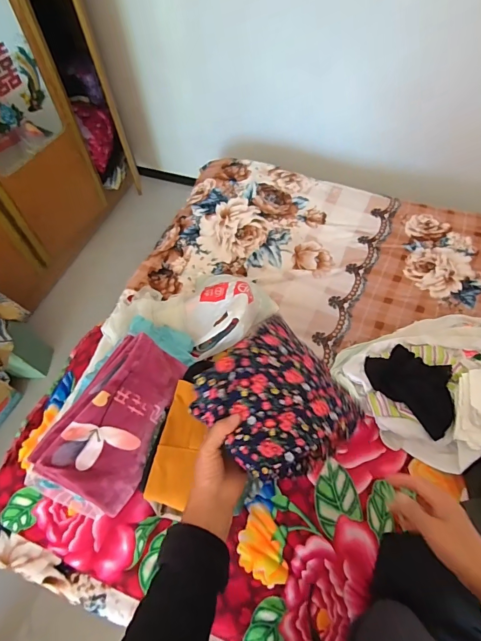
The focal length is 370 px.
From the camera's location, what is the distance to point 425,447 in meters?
0.87

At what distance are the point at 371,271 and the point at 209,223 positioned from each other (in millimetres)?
580

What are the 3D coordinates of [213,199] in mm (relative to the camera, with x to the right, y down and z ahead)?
(-100, -452, 1397)

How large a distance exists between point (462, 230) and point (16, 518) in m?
1.54

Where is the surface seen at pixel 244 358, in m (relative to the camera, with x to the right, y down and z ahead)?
(0.006, 0.050, 0.499)

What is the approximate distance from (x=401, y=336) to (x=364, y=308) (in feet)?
0.51

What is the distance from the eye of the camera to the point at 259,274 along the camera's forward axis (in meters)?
1.22

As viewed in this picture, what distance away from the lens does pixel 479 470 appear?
2.736ft

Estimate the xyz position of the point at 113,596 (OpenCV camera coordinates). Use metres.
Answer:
(-0.282, 0.613, 0.830)

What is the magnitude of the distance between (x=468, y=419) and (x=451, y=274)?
57.6cm

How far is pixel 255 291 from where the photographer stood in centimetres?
108.4

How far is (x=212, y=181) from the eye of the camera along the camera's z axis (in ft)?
4.79

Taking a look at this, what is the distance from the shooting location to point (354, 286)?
120.7cm

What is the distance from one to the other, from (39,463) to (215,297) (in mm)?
548

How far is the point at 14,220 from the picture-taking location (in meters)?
1.42

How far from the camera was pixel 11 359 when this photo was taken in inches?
53.02

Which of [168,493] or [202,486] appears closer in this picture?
[202,486]

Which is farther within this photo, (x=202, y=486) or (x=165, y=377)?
(x=165, y=377)

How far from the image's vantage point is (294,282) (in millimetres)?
1215

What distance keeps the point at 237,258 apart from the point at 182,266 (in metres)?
0.18

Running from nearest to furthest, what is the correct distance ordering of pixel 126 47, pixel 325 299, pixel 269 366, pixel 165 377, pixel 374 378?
1. pixel 269 366
2. pixel 165 377
3. pixel 374 378
4. pixel 325 299
5. pixel 126 47

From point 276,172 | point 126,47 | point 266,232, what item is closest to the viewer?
point 266,232

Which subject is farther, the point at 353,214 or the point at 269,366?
the point at 353,214
